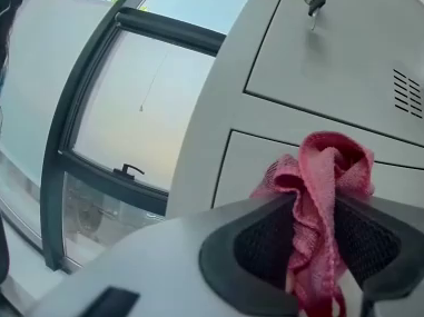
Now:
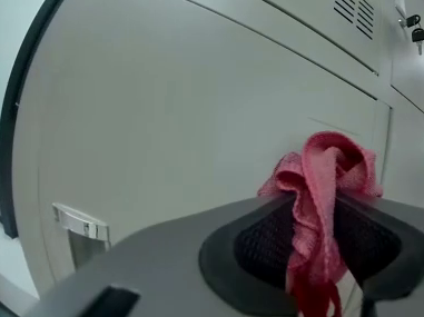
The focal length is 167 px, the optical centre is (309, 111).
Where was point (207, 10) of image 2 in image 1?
hidden
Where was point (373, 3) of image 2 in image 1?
[418, 80]
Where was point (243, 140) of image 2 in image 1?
hidden
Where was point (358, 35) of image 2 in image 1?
[413, 119]
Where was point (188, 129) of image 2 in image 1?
hidden
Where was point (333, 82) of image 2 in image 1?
[401, 173]
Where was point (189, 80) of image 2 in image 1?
hidden
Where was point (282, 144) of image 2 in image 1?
hidden
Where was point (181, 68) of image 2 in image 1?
hidden
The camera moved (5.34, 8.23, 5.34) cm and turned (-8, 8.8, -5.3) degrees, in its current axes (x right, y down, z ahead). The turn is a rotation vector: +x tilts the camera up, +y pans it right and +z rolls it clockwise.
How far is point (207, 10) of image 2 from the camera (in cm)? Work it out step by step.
Match in image 1: hidden, so can't triangulate
Depth by eye ≈ 9.3 cm
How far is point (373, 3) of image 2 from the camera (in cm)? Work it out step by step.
Match in image 1: (418, 80)
Lens distortion: too large to triangulate
Depth by eye ≈ 21.2 cm
